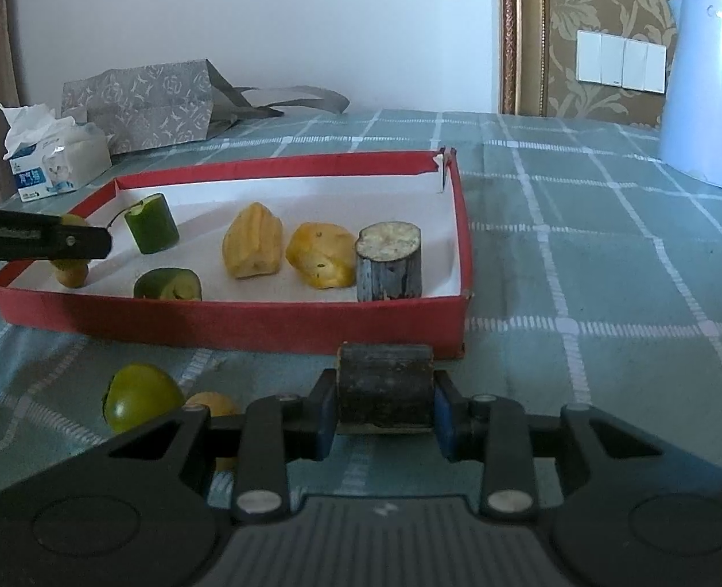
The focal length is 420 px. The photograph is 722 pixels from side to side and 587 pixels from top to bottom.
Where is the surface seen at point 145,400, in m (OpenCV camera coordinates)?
(-0.084, 0.042, 0.148)

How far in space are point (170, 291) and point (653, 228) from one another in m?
0.341

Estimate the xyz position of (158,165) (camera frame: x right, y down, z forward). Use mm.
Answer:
(-270, -166, 503)

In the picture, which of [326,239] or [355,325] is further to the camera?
[326,239]

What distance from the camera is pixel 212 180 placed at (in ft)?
1.170

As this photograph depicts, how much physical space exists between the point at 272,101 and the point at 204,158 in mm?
202

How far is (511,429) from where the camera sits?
80 millimetres

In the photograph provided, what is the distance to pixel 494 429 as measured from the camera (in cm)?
8.1

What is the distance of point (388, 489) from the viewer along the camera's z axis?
14.0cm

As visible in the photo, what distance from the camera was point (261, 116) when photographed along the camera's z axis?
25.85 inches

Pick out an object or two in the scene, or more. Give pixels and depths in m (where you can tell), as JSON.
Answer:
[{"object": "green checked tablecloth", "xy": [627, 284], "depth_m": 0.224}, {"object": "small orange-tan fruit", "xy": [213, 404]}, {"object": "small tan round fruit", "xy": [70, 273], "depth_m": 0.252}]

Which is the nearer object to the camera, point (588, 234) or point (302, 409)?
point (302, 409)

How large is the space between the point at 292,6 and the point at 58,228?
0.735 metres

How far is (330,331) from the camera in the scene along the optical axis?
189mm

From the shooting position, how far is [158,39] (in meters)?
0.753

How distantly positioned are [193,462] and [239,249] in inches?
7.61

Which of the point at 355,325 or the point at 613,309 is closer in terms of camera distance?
the point at 355,325

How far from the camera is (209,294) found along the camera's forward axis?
9.75 inches
